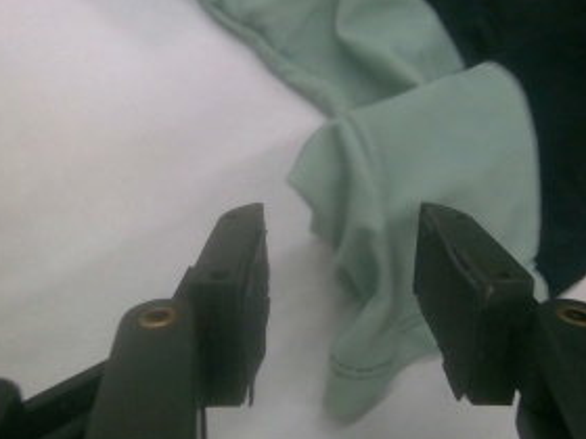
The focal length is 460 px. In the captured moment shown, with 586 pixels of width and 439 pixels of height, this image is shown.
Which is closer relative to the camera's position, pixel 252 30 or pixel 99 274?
pixel 99 274

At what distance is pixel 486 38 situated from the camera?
19.4 cm

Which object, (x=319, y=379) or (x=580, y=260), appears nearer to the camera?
(x=319, y=379)

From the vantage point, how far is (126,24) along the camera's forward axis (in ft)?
0.657

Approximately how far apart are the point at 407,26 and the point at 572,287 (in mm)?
119

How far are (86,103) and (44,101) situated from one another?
0.052 ft

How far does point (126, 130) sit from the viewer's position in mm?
174

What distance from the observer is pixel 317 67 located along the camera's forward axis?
18.9 centimetres

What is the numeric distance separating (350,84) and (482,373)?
13.9cm

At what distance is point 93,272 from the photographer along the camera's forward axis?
14.7 cm

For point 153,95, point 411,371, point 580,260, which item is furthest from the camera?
point 153,95

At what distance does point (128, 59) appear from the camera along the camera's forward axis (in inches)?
7.52

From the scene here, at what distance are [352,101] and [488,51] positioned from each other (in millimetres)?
65

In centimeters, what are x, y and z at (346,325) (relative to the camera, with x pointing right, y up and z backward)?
(1.7, -3.3, -14.3)

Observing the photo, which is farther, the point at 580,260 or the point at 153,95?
the point at 153,95

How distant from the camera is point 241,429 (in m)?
0.130

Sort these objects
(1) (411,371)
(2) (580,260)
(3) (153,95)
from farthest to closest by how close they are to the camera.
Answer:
1. (3) (153,95)
2. (2) (580,260)
3. (1) (411,371)

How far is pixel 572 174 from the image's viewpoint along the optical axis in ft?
0.557

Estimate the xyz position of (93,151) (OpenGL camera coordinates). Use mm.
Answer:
(-74, 25, -169)

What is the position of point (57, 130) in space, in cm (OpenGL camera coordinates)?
(-8.9, 3.4, -17.2)

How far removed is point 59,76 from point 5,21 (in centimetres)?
4.2

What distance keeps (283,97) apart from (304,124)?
0.016 meters

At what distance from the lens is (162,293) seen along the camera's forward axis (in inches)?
5.74
